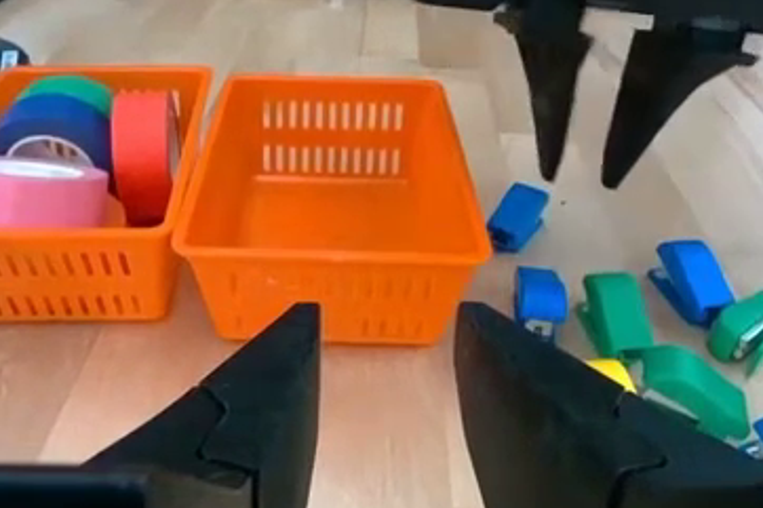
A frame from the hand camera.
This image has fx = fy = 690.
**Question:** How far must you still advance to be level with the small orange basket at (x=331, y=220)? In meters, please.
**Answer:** about 0.244 meters

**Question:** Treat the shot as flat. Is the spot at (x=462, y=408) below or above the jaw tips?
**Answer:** below

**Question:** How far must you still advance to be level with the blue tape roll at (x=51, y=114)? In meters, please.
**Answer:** about 0.220 meters

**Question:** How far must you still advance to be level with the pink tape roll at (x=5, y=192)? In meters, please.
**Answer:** about 0.152 meters

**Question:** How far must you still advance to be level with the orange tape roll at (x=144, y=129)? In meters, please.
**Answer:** about 0.219 meters

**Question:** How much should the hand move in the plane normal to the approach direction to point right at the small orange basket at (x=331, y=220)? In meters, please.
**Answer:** left 0.006 meters and down 0.071 meters

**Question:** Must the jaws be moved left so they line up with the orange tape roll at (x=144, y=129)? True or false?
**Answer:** true

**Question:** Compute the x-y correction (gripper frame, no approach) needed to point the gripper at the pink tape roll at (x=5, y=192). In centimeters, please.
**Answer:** left 13.3 centimeters and down 2.6 centimeters

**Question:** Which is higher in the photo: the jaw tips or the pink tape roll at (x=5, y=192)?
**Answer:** the pink tape roll at (x=5, y=192)

